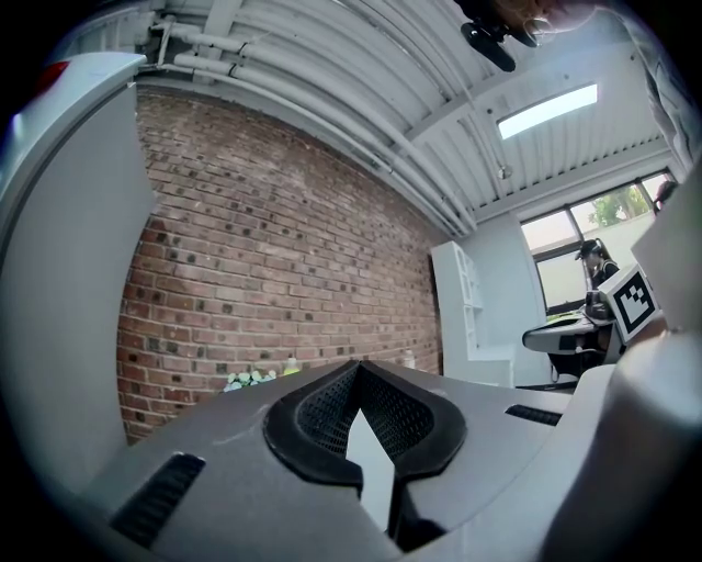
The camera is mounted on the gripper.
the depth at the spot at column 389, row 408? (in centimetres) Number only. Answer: 7.4
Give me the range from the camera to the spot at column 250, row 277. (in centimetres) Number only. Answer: 64.5
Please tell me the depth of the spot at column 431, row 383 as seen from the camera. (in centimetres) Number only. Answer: 7.3
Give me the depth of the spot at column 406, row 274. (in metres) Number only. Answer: 1.402
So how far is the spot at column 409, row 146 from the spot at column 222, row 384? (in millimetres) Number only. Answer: 1945
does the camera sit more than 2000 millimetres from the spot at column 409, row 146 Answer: Nope
